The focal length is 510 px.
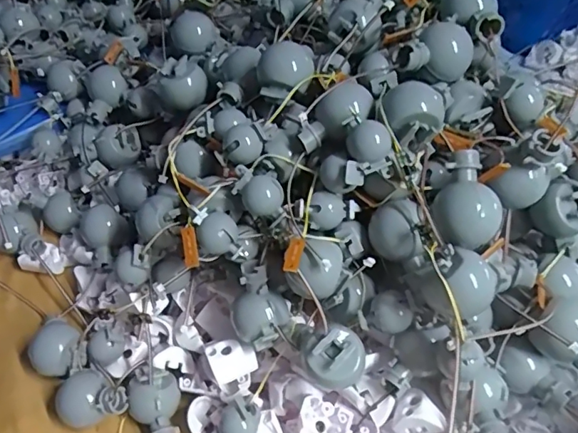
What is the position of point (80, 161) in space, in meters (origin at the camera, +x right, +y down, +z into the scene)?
(-0.178, -0.047, 0.425)

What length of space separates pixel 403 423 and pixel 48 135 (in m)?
0.372

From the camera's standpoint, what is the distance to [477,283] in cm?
27.3

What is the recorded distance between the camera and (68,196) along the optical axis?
0.435 metres

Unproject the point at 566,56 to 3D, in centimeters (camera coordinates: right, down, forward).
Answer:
(36.4, -21.1, 69.8)

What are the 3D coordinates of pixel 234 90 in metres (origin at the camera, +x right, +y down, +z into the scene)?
(-0.038, -0.087, 0.352)

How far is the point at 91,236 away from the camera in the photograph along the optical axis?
0.394 m

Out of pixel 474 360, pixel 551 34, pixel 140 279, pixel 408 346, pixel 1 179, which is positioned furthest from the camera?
pixel 551 34

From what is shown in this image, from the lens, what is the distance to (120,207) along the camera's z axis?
15.84 inches

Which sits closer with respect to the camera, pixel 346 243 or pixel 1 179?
pixel 346 243

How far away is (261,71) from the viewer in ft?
1.086

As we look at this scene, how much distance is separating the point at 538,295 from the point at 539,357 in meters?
0.041

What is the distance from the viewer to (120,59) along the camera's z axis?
0.457 meters

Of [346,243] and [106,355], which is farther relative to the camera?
[106,355]

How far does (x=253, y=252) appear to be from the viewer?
327 mm

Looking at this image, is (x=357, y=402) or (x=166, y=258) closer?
(x=357, y=402)

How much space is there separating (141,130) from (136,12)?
0.656ft

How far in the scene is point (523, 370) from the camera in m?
0.319

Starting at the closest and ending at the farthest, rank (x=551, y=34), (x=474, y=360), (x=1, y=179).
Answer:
(x=474, y=360) < (x=1, y=179) < (x=551, y=34)

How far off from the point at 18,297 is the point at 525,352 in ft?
1.231

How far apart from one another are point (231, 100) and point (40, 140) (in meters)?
0.200

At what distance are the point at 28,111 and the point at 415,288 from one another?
389 mm

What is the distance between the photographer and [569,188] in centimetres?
33.2
